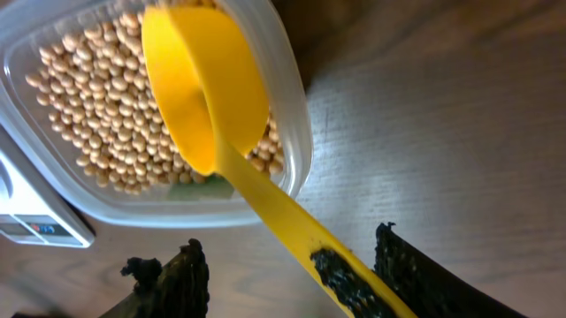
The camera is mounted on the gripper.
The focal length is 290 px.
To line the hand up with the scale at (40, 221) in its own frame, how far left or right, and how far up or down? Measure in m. left 0.273m / down 0.128m
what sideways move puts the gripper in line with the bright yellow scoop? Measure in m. left 0.039m
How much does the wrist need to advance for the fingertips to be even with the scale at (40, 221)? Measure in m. about 0.189m
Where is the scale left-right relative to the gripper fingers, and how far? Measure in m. left 0.273m
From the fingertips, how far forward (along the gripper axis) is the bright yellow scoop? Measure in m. about 0.058m
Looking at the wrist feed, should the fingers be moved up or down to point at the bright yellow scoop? up
